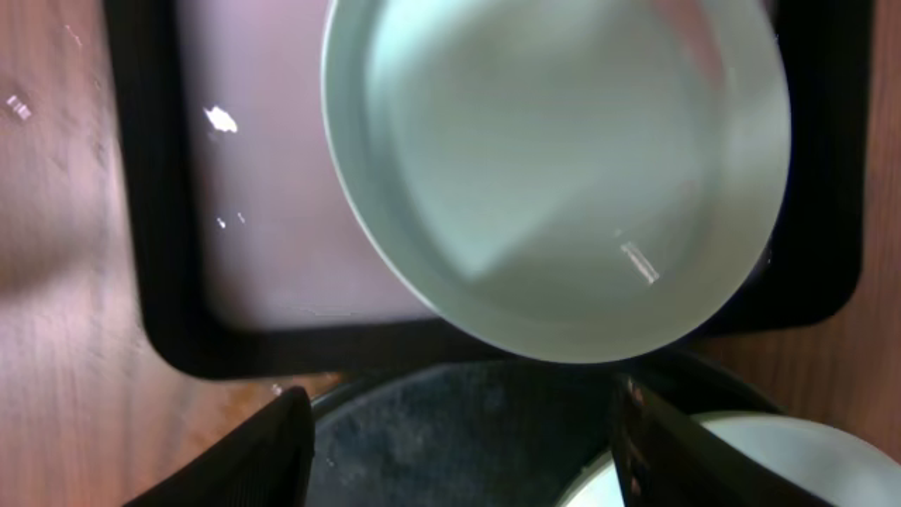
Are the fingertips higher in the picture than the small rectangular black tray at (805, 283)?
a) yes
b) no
b

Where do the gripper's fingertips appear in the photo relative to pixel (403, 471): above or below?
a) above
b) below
a

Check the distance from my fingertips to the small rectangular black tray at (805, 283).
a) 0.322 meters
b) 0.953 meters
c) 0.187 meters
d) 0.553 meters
c

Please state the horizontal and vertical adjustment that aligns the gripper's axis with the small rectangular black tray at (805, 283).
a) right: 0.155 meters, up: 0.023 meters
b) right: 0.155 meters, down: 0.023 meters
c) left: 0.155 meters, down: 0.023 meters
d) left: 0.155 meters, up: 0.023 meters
b

